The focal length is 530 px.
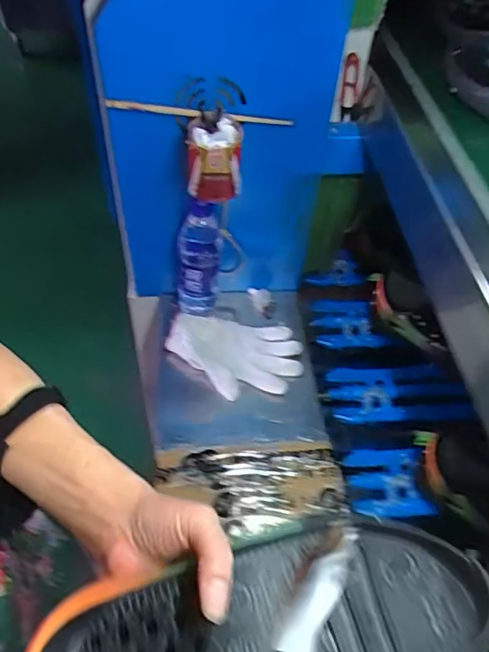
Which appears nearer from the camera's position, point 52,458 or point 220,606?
point 220,606

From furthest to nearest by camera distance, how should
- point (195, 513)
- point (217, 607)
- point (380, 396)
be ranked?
1. point (380, 396)
2. point (195, 513)
3. point (217, 607)

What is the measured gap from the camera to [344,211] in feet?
2.761

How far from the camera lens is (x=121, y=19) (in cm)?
87.6

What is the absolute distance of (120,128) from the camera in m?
0.841

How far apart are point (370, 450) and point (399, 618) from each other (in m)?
0.474

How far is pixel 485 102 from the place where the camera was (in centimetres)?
55.8

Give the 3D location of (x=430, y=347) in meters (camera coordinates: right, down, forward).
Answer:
(0.293, 0.032, 0.843)

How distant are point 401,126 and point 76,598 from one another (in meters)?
0.609

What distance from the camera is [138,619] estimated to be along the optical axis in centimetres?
32.1

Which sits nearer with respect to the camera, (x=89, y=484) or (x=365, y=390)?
(x=89, y=484)

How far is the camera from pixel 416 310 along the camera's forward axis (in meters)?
0.830

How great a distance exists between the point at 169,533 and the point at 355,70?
1.873 feet

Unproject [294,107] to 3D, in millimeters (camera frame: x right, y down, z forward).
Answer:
(60, -269, 633)

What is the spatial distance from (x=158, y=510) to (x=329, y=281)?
0.691m

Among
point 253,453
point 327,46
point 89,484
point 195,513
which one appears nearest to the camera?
point 195,513

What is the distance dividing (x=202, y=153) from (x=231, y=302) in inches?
13.68

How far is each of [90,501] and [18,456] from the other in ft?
0.226

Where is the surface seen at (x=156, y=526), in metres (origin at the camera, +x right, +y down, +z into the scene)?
(-0.056, 0.127, 0.342)

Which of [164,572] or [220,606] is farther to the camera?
[164,572]

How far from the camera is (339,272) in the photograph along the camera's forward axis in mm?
978

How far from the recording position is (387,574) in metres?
0.325

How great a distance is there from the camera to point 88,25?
59.1 centimetres
